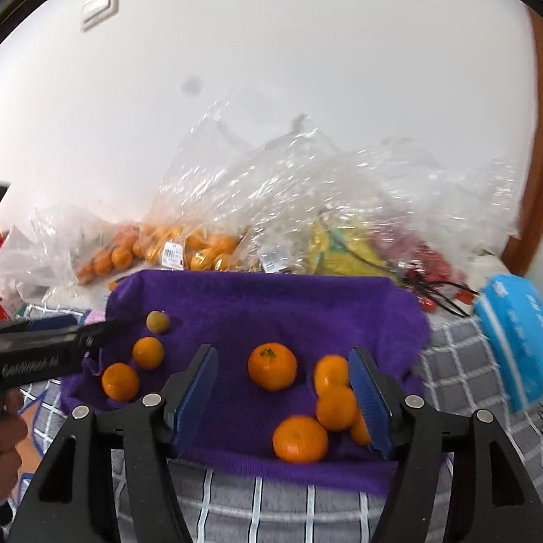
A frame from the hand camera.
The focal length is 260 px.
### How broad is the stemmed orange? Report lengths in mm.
45 mm

